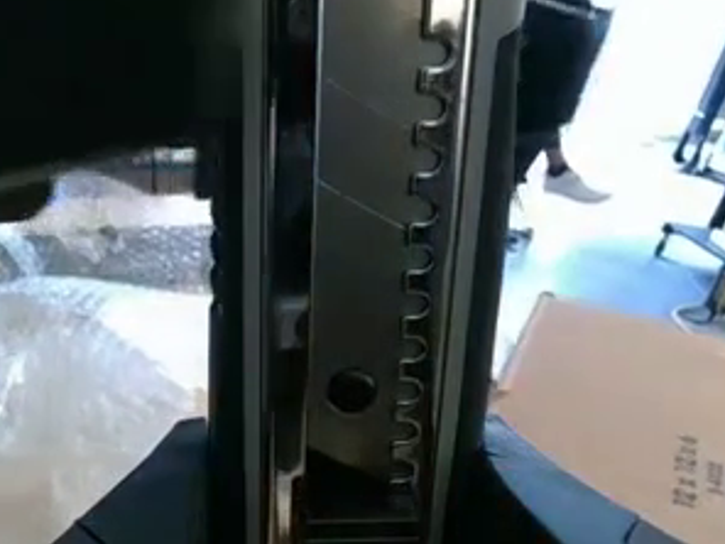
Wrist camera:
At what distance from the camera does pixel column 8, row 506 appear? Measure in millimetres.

about 388 millimetres

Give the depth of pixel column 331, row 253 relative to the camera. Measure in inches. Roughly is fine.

about 3 inches

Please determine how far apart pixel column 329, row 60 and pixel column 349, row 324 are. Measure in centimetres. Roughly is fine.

about 3 centimetres

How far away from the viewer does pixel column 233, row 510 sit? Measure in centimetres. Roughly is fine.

about 9 centimetres

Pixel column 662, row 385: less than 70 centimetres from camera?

yes

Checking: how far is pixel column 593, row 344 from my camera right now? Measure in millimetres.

about 323 millimetres

